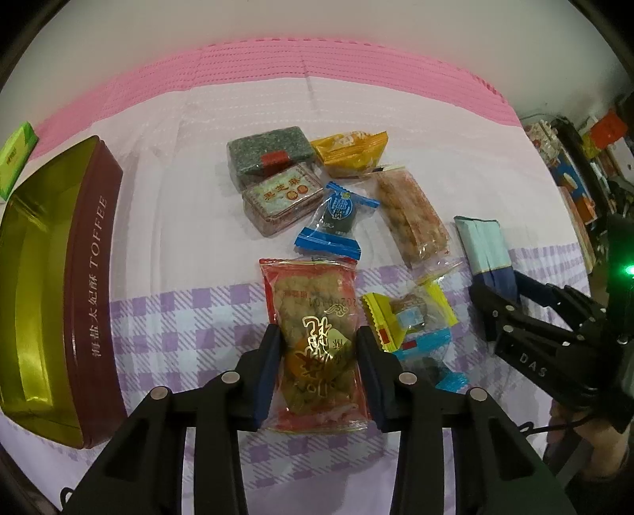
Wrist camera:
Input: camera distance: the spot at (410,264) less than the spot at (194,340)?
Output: No
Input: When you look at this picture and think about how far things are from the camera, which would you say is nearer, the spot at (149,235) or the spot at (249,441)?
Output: The spot at (249,441)
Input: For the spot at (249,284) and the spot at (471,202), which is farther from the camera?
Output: The spot at (471,202)
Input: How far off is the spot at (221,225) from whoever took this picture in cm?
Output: 16.6 centimeters
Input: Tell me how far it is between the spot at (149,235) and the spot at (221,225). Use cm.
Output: 6.1 centimeters
